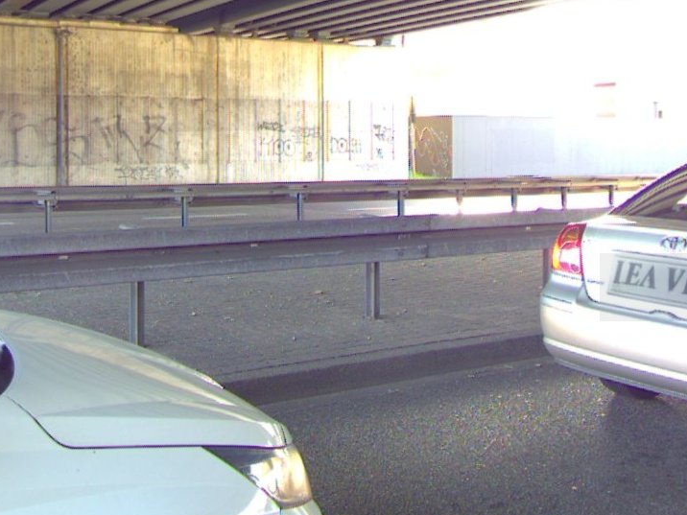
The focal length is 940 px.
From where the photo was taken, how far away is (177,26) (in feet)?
108

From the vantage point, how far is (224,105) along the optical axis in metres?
30.0

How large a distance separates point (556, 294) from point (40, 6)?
24.0m

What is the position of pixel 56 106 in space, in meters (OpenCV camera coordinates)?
(-8.27, -4.11, 26.18)

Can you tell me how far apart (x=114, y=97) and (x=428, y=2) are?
1000cm

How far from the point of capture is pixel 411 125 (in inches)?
1549

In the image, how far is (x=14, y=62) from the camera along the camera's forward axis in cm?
2521

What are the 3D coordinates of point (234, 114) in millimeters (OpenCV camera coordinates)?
(-3506, -4423, 30316)

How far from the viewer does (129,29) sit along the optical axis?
89.9 ft

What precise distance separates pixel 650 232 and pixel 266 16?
92.0 feet

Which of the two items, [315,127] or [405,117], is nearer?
[315,127]

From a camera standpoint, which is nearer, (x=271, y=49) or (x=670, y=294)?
(x=670, y=294)

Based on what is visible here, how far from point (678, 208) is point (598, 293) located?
1.84 feet

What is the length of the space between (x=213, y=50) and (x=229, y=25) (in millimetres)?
5026

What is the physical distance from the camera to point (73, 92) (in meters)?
26.5

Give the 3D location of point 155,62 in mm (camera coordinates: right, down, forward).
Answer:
(-5718, -5701, 28212)

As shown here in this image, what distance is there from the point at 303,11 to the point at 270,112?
3.52m

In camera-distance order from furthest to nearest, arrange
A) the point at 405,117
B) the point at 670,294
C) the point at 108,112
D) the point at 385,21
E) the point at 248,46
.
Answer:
the point at 405,117
the point at 385,21
the point at 248,46
the point at 108,112
the point at 670,294

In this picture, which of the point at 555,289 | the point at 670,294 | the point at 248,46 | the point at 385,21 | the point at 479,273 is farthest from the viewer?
the point at 385,21

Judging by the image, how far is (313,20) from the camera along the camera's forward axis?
108 feet

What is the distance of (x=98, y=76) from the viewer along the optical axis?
26955mm

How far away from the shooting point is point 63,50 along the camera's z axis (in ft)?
85.7

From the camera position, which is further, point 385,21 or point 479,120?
point 479,120
